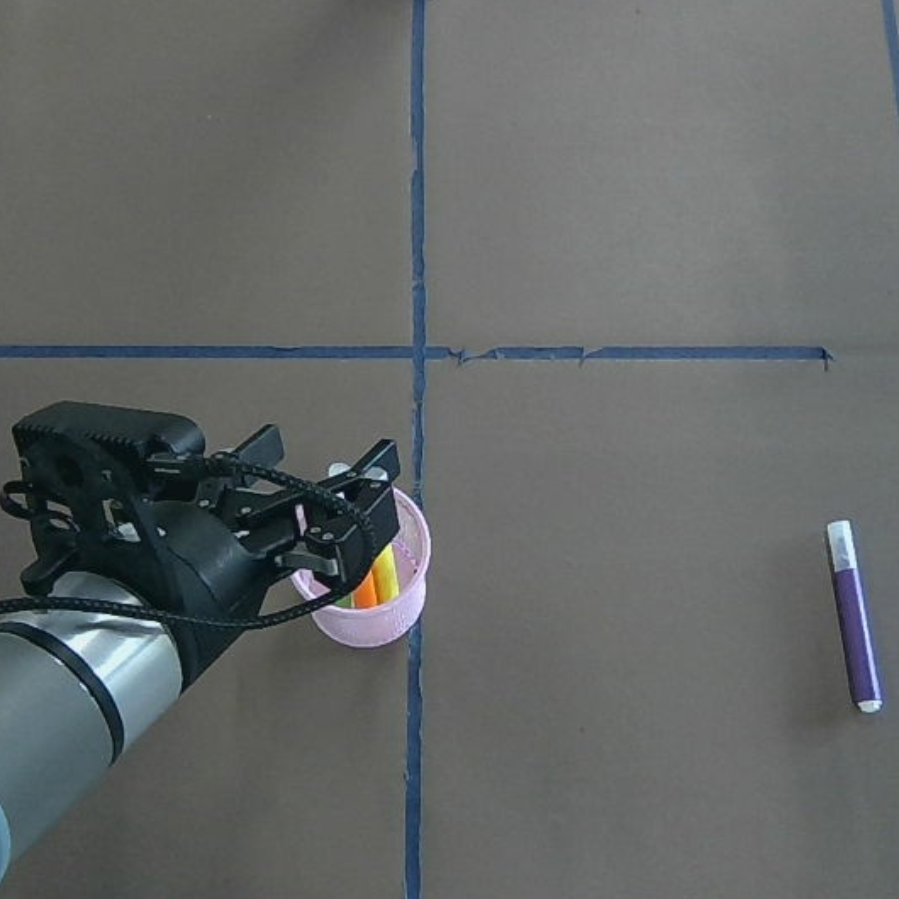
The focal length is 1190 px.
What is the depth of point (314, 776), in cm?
78.7
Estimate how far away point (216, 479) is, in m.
0.607
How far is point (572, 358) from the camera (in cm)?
89.8
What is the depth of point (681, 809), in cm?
78.4
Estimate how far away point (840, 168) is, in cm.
96.9
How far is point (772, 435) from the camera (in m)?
0.881
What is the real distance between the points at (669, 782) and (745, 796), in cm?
5.2
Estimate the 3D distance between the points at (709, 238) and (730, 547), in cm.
25.7
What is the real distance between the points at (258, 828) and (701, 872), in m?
0.289
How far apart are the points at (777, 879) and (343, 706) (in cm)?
30.5
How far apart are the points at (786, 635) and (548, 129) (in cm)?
45.2
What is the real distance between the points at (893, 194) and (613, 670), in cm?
45.7
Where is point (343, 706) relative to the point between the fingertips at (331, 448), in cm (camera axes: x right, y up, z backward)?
-0.6, -16.9, -14.3
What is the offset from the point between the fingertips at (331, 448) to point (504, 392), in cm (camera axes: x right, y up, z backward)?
10.8, 5.1, -23.1
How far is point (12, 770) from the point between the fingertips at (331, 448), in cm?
27.5
